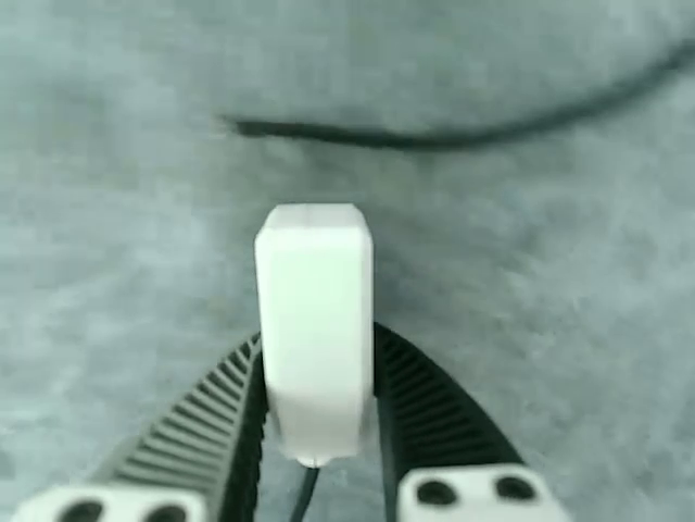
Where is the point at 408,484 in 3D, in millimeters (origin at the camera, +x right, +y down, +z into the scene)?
(10, 34, 75)

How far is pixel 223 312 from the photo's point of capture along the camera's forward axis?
127mm

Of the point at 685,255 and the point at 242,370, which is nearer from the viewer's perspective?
the point at 242,370

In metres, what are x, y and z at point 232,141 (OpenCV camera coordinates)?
(-0.026, -0.028, 0.115)

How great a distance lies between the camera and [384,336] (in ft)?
0.392

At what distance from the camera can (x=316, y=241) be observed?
0.096m

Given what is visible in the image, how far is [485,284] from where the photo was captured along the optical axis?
128mm

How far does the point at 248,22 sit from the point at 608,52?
0.270ft

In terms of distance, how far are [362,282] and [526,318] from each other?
5.7 cm

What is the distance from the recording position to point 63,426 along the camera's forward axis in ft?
0.438

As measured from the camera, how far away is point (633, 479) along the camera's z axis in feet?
0.485

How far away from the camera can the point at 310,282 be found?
0.322 feet

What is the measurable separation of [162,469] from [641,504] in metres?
0.146

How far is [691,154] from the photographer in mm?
121

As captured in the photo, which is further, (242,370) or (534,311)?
(534,311)

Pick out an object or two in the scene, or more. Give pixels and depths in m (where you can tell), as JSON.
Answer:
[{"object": "white connector block", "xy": [316, 273], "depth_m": 0.098}, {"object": "black cord", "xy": [434, 137]}, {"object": "dark lead", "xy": [305, 493], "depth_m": 0.142}]

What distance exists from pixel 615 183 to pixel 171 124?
0.108 m
